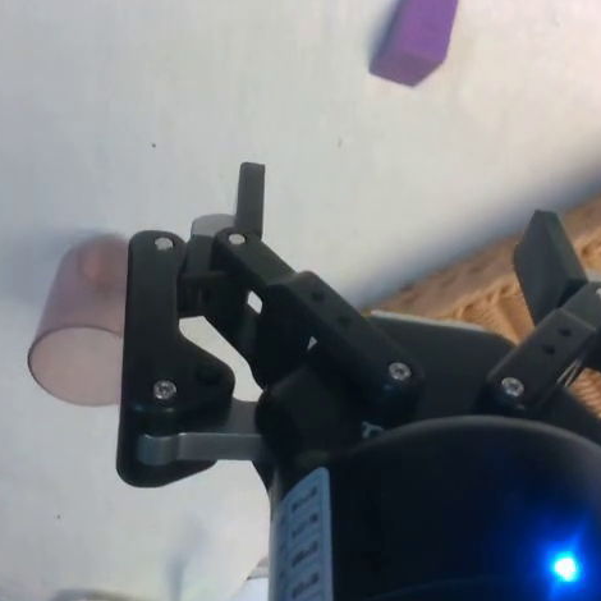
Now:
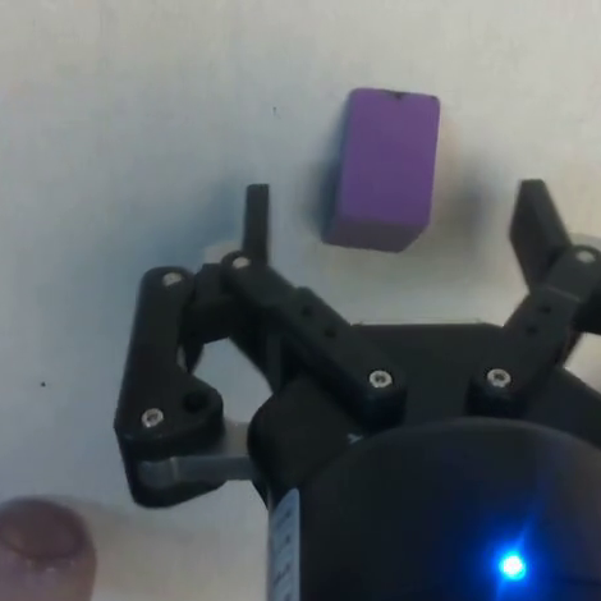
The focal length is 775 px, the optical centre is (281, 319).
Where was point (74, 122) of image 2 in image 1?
out of view
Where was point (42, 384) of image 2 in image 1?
[155, 146]
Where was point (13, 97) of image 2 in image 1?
out of view
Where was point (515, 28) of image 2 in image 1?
out of view
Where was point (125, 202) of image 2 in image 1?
[256, 21]
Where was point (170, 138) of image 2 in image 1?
out of view
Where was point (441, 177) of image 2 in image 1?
[451, 43]
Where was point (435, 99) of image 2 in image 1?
out of view
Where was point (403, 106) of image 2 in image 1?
out of view
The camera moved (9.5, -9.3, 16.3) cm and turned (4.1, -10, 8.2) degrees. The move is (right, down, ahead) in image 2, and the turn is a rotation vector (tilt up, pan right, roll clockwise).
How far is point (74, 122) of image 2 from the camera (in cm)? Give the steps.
In image 1: out of view, so can't triangulate
Estimated depth ≈ 25.6 cm
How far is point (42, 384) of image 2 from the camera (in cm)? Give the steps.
In image 1: (155, 146)
Lens distortion: small
Without the rotation = (155, 146) rotated by (-4.1, 10, -8.2) degrees = (273, 215)
Shift in x = 273 − 42 = 231 px
Pixels from centre = 273 − 281 = -8 px
Depth = (focal length × move right − pixels from centre × move ahead) / shift = (775 × 9.5 − (-8) × 16.3) / 231 = (7362.5 − (-130.4)) / 231 = 7492.9 / 231 = 32.4 cm
